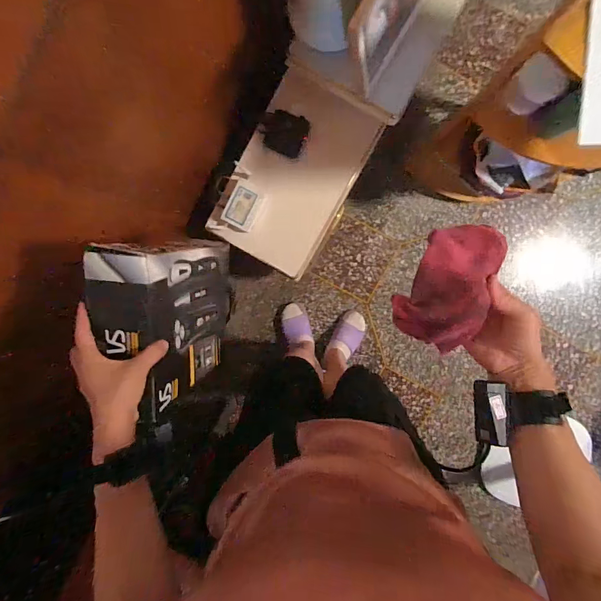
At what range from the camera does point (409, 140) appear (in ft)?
4.320

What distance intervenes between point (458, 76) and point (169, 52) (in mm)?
1043

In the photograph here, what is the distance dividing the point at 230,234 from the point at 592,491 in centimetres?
96.1

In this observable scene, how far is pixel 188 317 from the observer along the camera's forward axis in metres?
0.592

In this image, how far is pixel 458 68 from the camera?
137.8 centimetres

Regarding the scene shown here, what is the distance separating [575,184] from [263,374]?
55.02 inches

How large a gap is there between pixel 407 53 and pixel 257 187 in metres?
0.522

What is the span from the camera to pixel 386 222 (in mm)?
1426

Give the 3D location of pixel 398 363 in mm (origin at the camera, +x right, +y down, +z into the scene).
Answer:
(385, 247, 1477)

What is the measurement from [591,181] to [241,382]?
5.066ft

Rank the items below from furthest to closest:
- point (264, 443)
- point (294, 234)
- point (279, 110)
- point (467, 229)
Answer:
point (294, 234) → point (279, 110) → point (264, 443) → point (467, 229)

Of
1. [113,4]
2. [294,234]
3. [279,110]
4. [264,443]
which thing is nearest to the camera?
[264,443]

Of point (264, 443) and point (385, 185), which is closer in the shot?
point (264, 443)

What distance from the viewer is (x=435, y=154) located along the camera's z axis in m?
1.327

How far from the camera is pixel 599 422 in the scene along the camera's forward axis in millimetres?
1482

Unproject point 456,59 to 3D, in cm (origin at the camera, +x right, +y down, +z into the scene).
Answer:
(56.9, -88.1, 136.5)

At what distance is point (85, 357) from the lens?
1.576 feet

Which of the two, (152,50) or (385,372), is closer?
(152,50)

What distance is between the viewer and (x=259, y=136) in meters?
1.092

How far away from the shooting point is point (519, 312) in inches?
16.05

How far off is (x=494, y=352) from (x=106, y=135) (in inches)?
35.01

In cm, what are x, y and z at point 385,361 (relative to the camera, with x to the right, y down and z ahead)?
(33.8, 23.9, 147.9)

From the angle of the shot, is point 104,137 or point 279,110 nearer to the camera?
point 104,137
